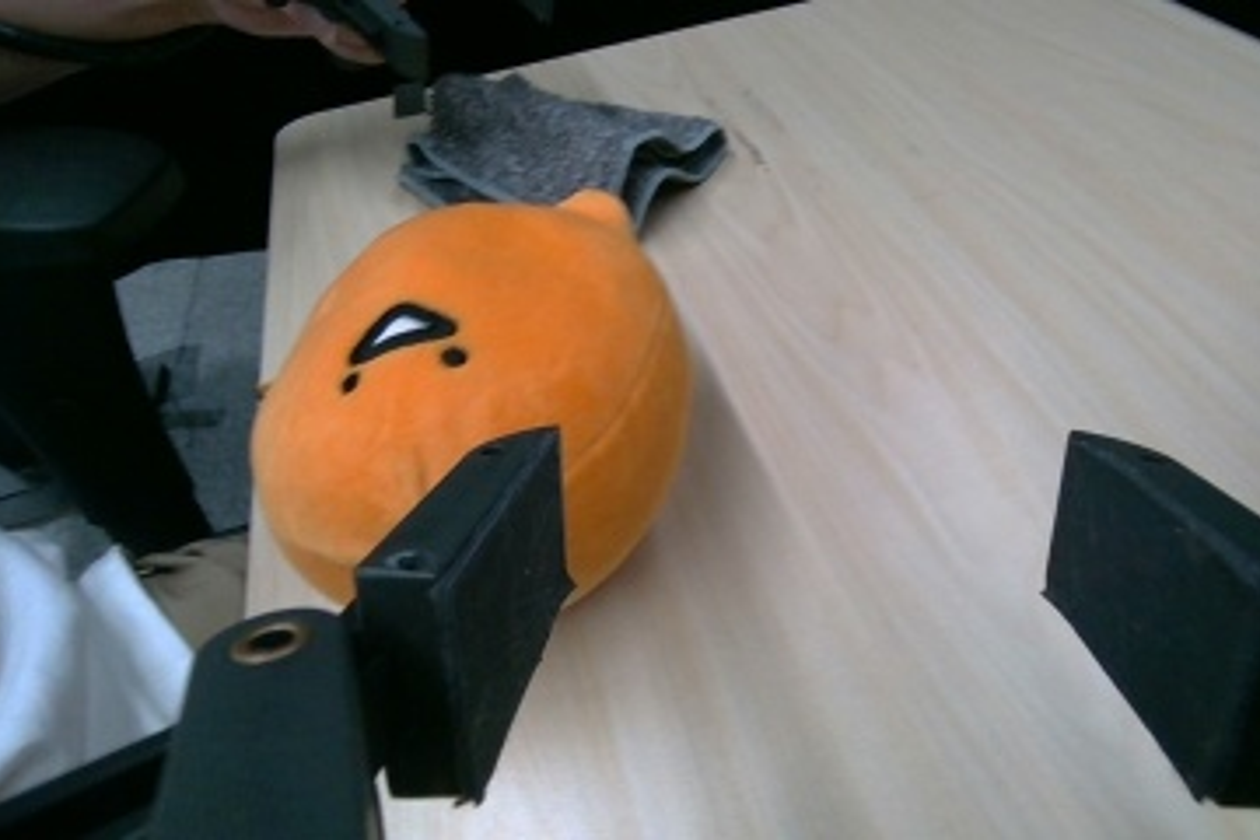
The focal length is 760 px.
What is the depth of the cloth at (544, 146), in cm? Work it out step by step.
Physical size ≈ 16.0 cm
Endpoints: (422, 134), (714, 164)
Size in pixels = √((714 − 422)² + (164 − 134)²) = 294 px
Distance from the camera = focal length × physical size / size in pixels = 760 × 16.0 / 294 = 41.4 cm
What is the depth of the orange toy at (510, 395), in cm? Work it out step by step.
Physical size ≈ 11.1 cm
Endpoints: (263, 400), (686, 393)
Size in pixels = √((686 − 263)² + (400 − 393)²) = 423 px
Distance from the camera = focal length × physical size / size in pixels = 760 × 11.1 / 423 = 19.9 cm
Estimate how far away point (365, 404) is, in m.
0.177
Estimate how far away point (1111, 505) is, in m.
0.089
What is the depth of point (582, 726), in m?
0.221
